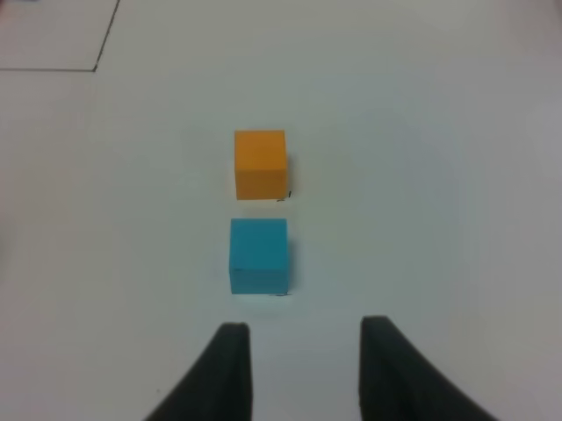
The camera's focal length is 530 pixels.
Range to pixel (360, 278)?
Roughly 403 millimeters.
Looking at this photo, what's the depth of pixel (172, 125)?
Roughly 486 millimeters from the viewpoint.
From this vantage point, how far off is pixel (66, 227)?
That's 421 millimeters.
Which is farther out, pixel (123, 126) or pixel (297, 381)?
It's pixel (123, 126).
I need to know: is pixel (203, 91) over 800 millimeters from the camera? True or false?
False.
How far does pixel (168, 288) lie from the point of view of this shot?
Approximately 394 millimeters.
If I drew a straight line from pixel (172, 125) to pixel (297, 381), how long would it be?
approx 255 millimeters
